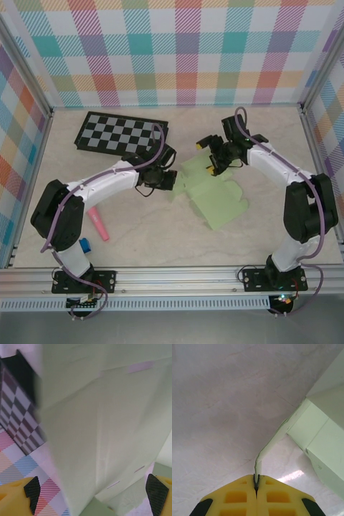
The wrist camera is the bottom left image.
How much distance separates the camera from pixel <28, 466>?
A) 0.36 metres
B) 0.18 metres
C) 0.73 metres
C
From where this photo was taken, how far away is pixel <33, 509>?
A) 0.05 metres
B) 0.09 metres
B
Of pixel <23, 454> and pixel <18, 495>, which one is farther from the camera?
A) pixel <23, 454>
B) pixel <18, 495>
A
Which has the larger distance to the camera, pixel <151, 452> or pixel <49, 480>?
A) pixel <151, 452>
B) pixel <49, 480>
B
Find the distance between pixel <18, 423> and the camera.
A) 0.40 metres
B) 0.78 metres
A
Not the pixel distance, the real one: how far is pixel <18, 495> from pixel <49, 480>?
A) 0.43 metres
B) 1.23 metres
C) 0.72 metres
C
